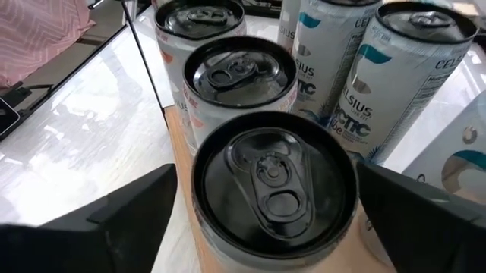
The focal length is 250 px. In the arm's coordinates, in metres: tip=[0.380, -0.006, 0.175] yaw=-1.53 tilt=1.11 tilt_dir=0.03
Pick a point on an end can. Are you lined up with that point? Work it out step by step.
End can: pixel (274, 182)
Going straight down, the gripper lands at: (265, 177)
Gap right in the picture ~ 0.000 m
Gap up in the picture ~ -0.015 m
Picture right, in the arm's axes = (cos(yaw), sin(yaw)) = (cos(-1.53), sin(-1.53)) = (0.041, -0.999)
Picture up, in the arm's axes = (-sin(yaw), cos(yaw)) = (0.999, 0.041)
Move = gap right * picture right + gap up * picture up = 0.000 * (0.041, -0.999) + (-0.015) * (0.999, 0.041) = (-0.015, -0.001) m
Goal = tip + move = (0.380, -0.006) + (-0.015, -0.001) = (0.365, -0.007) m
Distance to move = sqrt((-0.015)**2 + (-0.001)**2) = 0.015 m
Lined up (within 0.02 m)? 0.015 < 0.02, so yes
